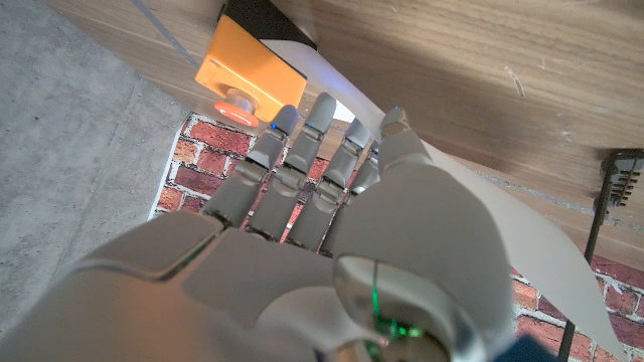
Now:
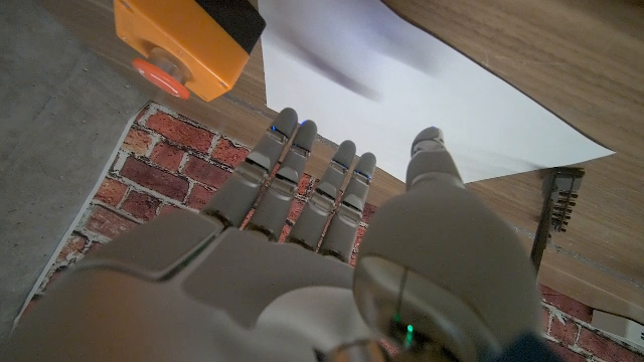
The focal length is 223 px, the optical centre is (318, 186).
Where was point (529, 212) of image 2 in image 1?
[585, 189]
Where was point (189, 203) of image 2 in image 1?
hidden
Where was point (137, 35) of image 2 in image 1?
[216, 80]
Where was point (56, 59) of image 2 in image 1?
[119, 91]
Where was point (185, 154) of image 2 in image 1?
[227, 158]
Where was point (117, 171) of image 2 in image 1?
[172, 180]
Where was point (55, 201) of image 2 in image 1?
[130, 212]
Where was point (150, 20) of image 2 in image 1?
[233, 72]
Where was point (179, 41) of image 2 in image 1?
[255, 84]
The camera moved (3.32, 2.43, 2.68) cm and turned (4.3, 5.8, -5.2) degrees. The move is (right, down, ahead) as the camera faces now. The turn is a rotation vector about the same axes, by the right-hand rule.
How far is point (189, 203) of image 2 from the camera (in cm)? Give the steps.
Match in image 1: hidden, so can't triangulate
Depth ~ 58.7 cm
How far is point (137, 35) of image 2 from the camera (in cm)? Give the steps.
Match in image 1: (216, 80)
Lens distortion: small, but non-square pixels can throw off triangulation
Depth ~ 16.7 cm
